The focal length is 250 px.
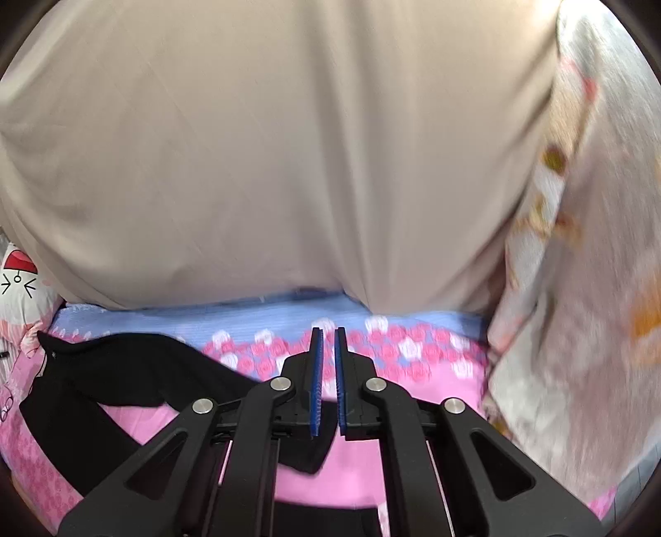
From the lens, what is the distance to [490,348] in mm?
396

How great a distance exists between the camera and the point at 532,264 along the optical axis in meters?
0.288

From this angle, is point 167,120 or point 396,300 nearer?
point 167,120

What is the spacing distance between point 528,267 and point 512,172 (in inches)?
5.58

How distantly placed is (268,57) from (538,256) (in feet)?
1.389

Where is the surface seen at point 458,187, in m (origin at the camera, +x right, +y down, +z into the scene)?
(0.174, -0.111, 0.300)

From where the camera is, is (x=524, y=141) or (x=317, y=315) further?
(x=317, y=315)

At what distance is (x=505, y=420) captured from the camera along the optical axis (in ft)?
0.917

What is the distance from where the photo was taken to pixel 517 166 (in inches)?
10.58

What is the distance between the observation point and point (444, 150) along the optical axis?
0.267 meters

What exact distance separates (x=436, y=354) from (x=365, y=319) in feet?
0.539

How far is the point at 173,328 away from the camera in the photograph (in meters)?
0.533

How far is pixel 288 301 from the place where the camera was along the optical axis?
0.584 meters

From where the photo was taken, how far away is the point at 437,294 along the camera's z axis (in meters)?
0.455

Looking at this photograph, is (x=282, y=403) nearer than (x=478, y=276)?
Yes

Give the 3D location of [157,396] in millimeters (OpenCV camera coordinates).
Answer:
(-332, 243, 363)

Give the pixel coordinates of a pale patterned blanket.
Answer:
(578, 268)

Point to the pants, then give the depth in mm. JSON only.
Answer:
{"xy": [123, 371], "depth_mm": 402}

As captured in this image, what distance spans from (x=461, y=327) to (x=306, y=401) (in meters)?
0.476

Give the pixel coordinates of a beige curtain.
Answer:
(288,144)
